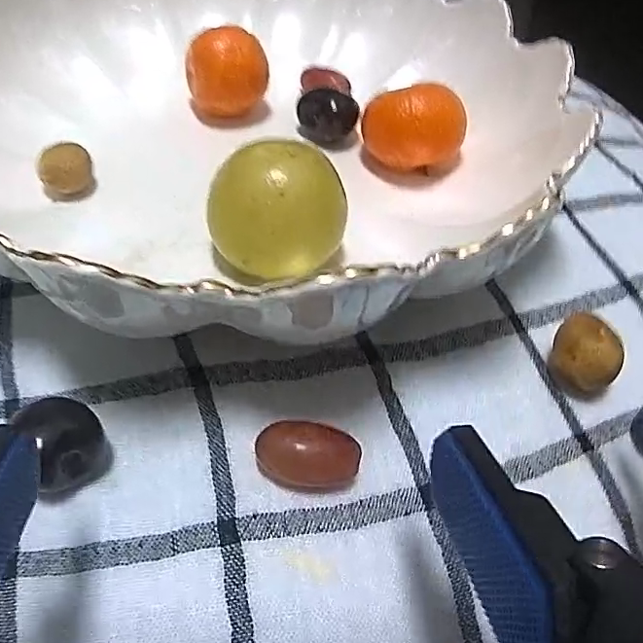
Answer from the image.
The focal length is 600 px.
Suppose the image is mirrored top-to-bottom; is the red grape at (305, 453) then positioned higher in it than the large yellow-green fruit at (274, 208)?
yes
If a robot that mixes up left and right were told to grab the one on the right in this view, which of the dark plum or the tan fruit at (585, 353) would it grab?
the dark plum
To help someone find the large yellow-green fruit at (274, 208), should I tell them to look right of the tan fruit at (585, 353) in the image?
no
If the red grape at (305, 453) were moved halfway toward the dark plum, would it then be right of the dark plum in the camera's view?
yes
